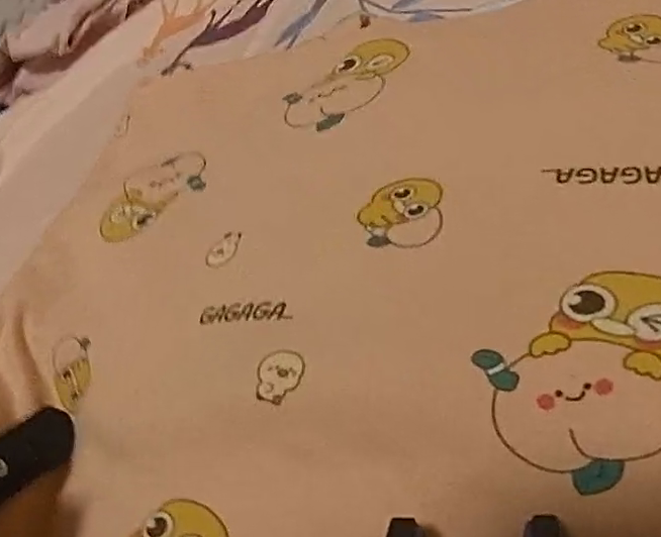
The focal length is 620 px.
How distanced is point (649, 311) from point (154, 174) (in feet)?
0.623

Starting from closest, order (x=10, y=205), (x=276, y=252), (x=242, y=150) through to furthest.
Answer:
1. (x=276, y=252)
2. (x=242, y=150)
3. (x=10, y=205)

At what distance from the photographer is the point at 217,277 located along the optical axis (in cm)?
18.1

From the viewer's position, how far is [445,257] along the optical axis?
14.4cm

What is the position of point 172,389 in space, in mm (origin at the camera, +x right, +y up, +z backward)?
(-44, -31, -163)

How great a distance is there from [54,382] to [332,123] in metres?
0.125

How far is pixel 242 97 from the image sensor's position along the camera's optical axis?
24.4 cm

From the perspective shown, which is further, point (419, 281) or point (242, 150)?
point (242, 150)

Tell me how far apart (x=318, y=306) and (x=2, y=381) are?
133mm

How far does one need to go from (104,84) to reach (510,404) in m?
0.416

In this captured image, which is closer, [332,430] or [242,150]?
[332,430]

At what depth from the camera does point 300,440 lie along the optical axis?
0.134 m

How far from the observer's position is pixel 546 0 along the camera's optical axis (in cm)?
19.4

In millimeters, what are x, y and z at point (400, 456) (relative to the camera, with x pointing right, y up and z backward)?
(14, -38, -120)

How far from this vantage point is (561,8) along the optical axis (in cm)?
18.6

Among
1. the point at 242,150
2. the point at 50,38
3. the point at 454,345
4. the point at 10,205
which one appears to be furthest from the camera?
the point at 50,38

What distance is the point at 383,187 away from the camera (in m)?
0.170

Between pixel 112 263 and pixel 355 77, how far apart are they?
10.6 cm

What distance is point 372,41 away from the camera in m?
0.227

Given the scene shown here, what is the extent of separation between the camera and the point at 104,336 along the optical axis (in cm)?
19.2

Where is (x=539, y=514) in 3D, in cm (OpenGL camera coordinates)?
(3.6, -4.4, -9.9)

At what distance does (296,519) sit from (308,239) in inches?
3.01

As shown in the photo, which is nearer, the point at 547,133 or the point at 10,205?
the point at 547,133
